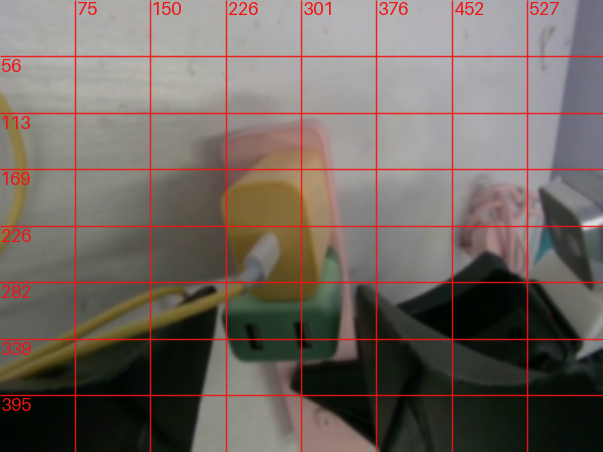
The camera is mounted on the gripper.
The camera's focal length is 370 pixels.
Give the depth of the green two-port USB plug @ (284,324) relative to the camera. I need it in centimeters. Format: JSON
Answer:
{"estimate_cm": 12.4}
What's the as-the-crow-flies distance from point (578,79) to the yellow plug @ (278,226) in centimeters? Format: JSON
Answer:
{"estimate_cm": 57.4}
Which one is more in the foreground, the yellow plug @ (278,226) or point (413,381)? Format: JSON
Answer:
{"estimate": "point (413,381)"}
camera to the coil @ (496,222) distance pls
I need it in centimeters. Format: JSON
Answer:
{"estimate_cm": 33.1}
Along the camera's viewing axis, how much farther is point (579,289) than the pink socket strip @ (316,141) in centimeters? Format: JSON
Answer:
{"estimate_cm": 2.2}
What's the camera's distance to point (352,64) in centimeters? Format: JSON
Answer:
{"estimate_cm": 21.2}
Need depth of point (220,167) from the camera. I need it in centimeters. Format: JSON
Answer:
{"estimate_cm": 17.1}
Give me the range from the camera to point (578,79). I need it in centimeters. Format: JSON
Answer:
{"estimate_cm": 49.5}
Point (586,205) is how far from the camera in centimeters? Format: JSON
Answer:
{"estimate_cm": 15.0}
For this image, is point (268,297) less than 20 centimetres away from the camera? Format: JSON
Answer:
{"estimate": true}
